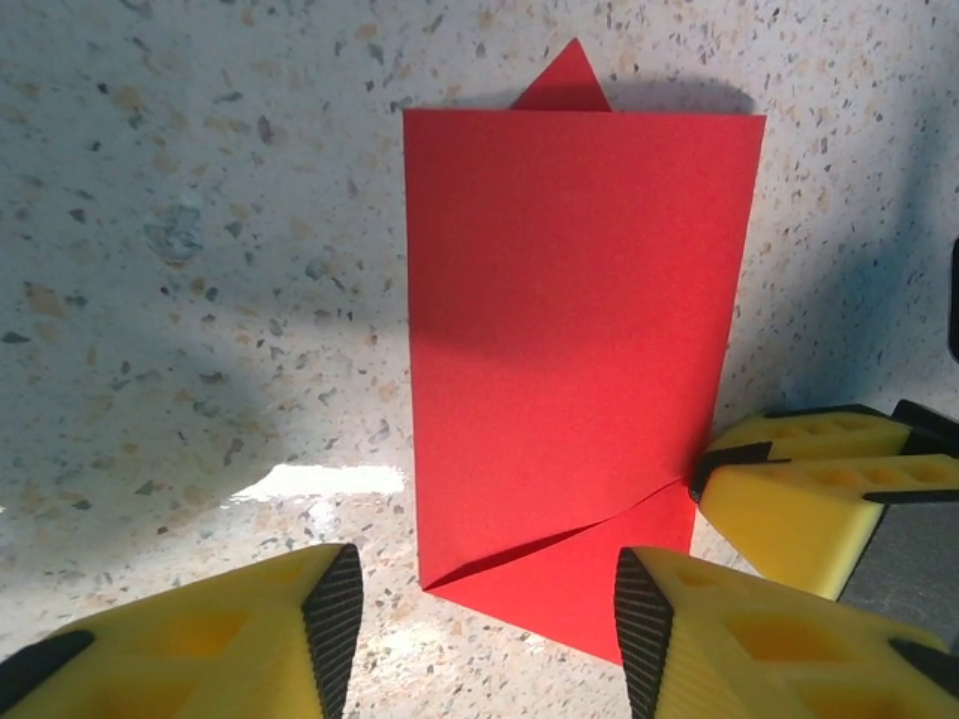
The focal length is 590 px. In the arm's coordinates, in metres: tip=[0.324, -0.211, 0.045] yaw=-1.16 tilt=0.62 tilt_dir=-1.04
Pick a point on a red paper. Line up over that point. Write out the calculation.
Red paper: pixel (577, 235)
Going straight down, the gripper lands at: (392, 473)
Offset right in the picture ≈ 0.044 m
Offset up in the picture ≈ 0.044 m
Picture right, in the arm's axes = (cos(yaw), sin(yaw)) = (cos(-1.16), sin(-1.16)) = (0.399, -0.917)
Picture up, in the arm's axes = (-sin(yaw), cos(yaw)) = (0.917, 0.399)
Move = offset right × picture right + offset up × picture up = 0.044 × (0.399, -0.917) + 0.044 × (0.917, 0.399) = (0.058, -0.023) m
Target = tip + move = (0.324, -0.211) + (0.058, -0.023) = (0.382, -0.234) m
Distance to move = √(0.058² + (-0.023)²) = 0.062 m
Lined up already (within 0.02 m)? 0.062 ≥ 0.02, so no
